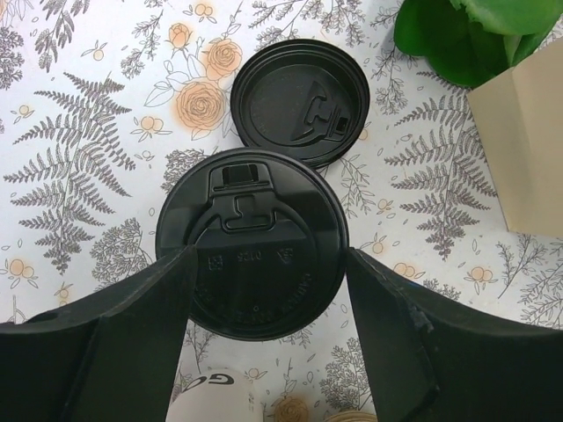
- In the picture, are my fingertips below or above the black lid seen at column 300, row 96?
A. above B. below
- B
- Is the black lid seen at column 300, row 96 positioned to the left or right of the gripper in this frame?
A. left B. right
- B
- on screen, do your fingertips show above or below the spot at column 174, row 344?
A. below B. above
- B
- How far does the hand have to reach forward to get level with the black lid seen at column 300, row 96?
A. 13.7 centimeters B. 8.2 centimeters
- A
